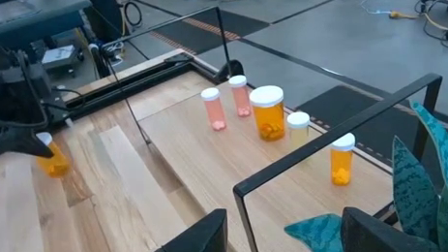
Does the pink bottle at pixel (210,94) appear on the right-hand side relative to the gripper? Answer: No
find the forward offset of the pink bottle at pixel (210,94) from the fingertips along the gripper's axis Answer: 36.4 centimetres forward.
